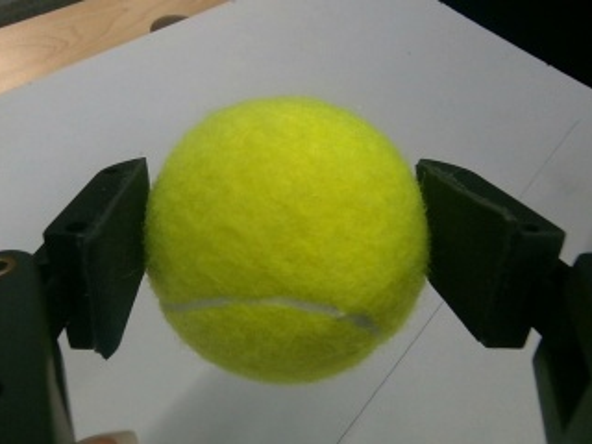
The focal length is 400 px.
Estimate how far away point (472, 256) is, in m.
0.085
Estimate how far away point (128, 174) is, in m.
0.095
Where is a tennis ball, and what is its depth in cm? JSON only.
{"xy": [287, 237], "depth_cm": 7.1}
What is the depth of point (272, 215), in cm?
7.1
